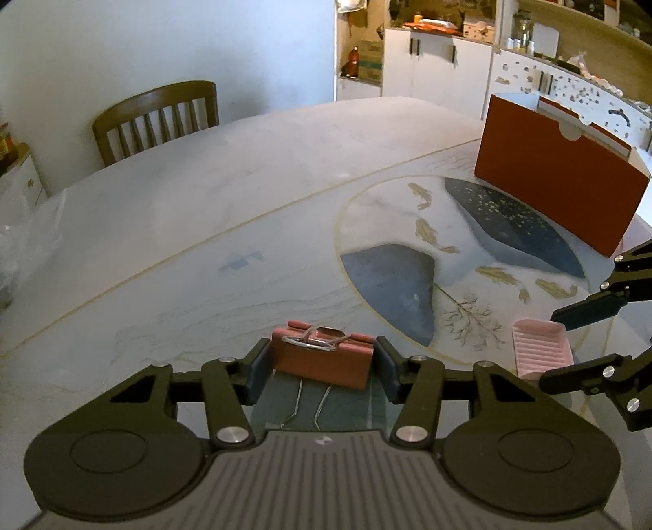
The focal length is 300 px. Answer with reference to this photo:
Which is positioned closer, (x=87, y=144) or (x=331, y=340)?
(x=331, y=340)

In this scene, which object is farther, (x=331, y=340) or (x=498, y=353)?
(x=498, y=353)

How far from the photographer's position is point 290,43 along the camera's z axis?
3.209 feet

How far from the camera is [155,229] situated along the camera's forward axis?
0.257 m

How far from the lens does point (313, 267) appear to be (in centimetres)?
22.0

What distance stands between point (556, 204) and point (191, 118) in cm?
109.8

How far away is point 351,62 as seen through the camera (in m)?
2.434

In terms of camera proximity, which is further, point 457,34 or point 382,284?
point 457,34

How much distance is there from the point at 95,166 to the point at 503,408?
119.6cm

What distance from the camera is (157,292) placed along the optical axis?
202 millimetres

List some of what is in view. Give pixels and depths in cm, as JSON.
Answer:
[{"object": "wooden chair", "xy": [155, 101], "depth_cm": 79.3}, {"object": "red open box", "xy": [558, 179], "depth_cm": 24.9}, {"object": "pink binder clip", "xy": [321, 359], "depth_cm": 14.0}]

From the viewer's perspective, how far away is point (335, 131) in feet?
1.396

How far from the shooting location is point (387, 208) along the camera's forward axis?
0.276m

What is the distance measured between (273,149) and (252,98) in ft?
2.901

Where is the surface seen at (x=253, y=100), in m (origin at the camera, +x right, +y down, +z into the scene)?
(-0.279, -0.682, 1.058)

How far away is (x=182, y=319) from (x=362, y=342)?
4.73 inches

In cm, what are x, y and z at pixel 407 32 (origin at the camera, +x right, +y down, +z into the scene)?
(67.2, -190.8, 180.4)

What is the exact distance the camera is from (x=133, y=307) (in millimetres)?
191
